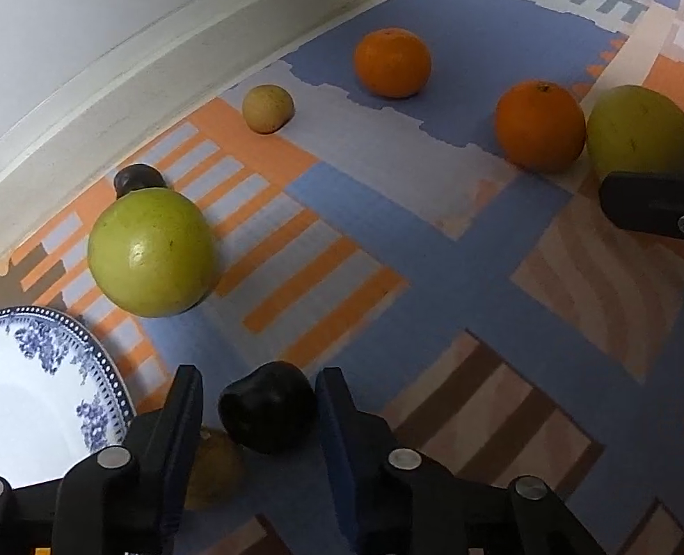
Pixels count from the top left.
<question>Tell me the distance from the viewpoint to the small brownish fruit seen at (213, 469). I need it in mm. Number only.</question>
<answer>105</answer>
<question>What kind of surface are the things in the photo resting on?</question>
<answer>They rest on a flat surface covered with a patterned cloth in blue, orange and brown.</answer>
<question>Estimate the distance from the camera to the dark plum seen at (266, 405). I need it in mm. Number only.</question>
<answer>112</answer>
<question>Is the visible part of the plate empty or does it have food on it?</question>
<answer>Empty</answer>
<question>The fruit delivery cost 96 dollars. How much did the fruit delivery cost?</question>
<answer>The fruit delivery cost 96 dollars.</answer>
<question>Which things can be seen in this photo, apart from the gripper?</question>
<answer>Orange, green, brownish and dark round fruits, and a blue-and-white plate</answer>
